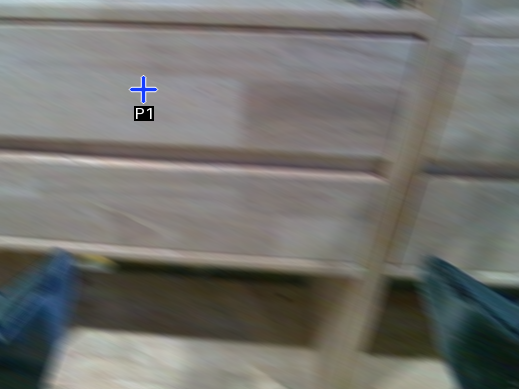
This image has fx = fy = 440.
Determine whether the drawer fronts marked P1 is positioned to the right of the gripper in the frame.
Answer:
No
